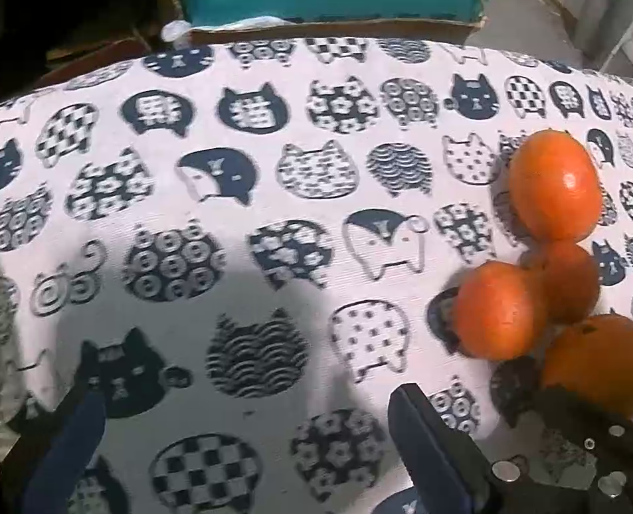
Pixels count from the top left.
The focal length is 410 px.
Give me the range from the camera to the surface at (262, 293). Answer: 164 millimetres
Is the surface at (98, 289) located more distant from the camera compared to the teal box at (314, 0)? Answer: no
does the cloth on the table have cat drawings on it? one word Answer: Yes
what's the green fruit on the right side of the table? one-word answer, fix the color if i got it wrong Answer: Orange
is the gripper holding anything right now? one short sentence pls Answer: No, the gripper is open and nothing is between its fingers.
